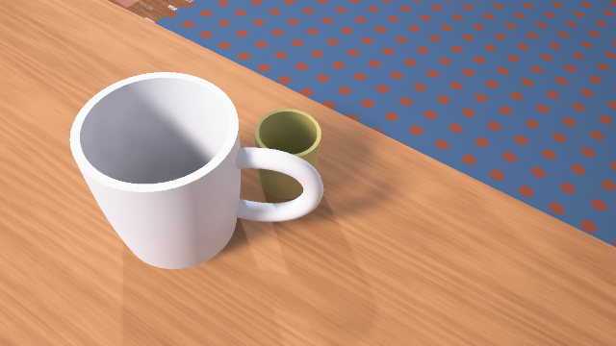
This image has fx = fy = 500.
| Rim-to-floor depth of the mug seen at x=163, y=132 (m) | 0.072 |
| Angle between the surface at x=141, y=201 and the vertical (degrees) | 0 |
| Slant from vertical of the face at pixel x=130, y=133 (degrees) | 2 |
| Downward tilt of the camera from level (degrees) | 52 |
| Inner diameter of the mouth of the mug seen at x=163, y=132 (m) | 0.065 |
